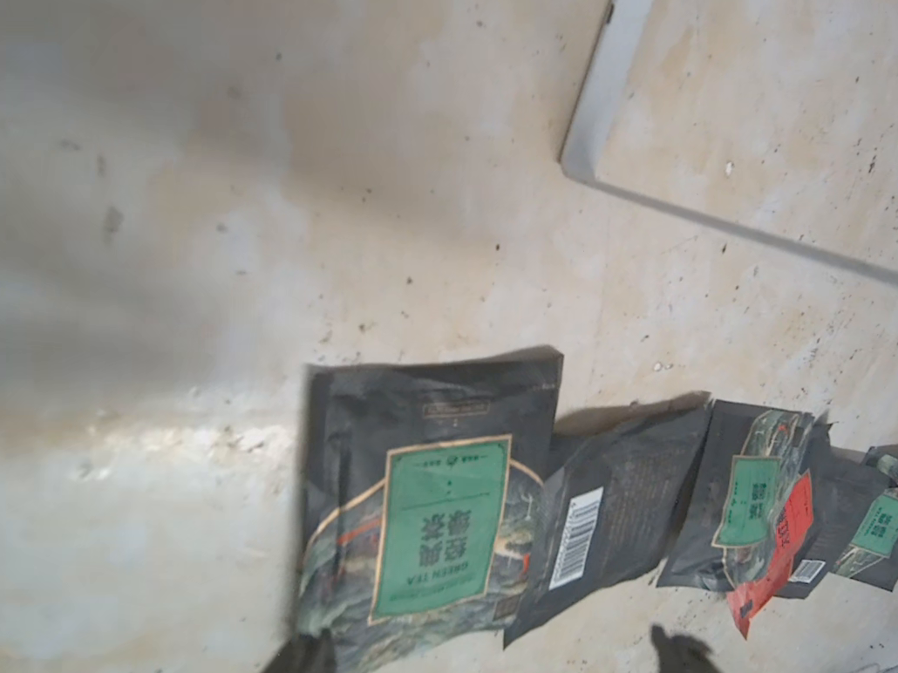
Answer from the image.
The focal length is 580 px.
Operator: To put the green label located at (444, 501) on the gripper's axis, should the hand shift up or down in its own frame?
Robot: It's down in the gripper's frame.
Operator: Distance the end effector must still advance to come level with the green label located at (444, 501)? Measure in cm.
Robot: It's 6.1cm.
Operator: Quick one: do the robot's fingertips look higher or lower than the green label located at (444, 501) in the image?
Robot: The robot's fingertips are lower in the image.
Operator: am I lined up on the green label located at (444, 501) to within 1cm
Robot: no
